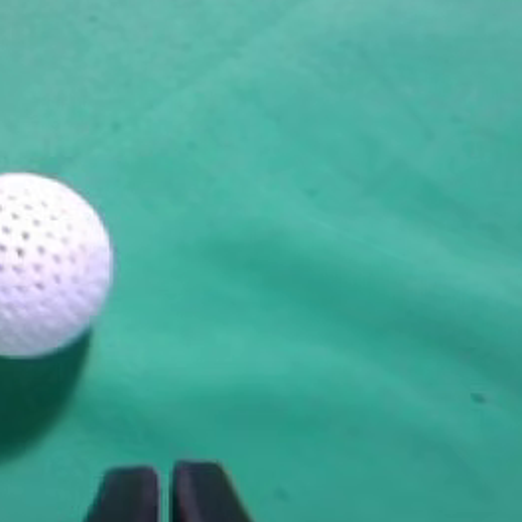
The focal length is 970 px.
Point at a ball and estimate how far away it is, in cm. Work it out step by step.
Location: (18, 251)
Opposite edges: (20, 173), (20, 358)
Size in pixels = 358 - 173 = 185 px
Physical size ≈ 4.0 cm
Distance = focal length * physical size / size in pixels = 970 * 4.0 / 185 = 21.0 cm
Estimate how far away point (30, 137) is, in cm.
24.5
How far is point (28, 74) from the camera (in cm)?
24.7
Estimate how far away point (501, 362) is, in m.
0.242
